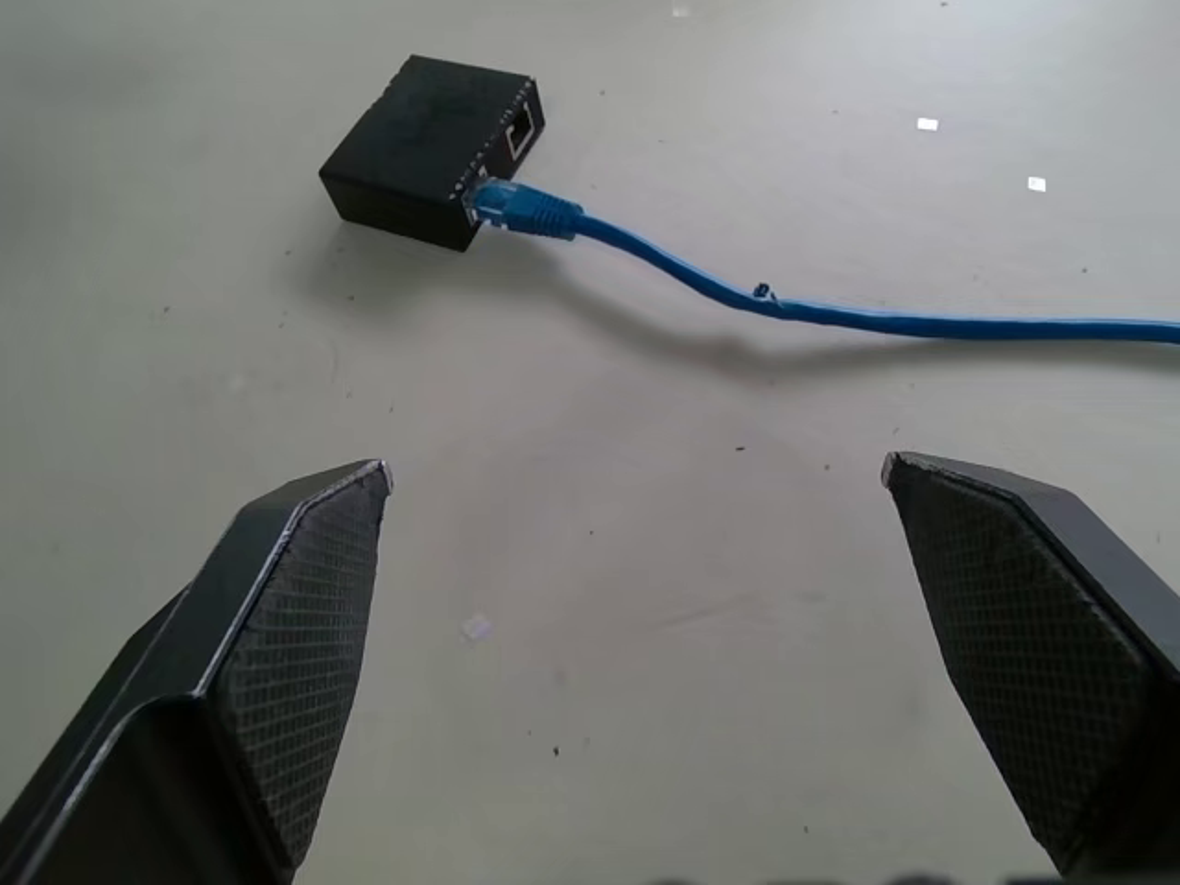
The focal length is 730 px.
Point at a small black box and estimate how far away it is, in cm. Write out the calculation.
Position in the image: (452, 124)
Opposite edges: (382, 227), (483, 69)
Size in pixels = √((483 − 382)² + (227 − 69)²) = 188 px
True size ≈ 5.6 cm
Distance from the camera = focal length × true size / size in pixels = 730 × 5.6 / 188 = 21.7 cm
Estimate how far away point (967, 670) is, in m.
0.082
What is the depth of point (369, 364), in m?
0.195
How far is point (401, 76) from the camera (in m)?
0.220
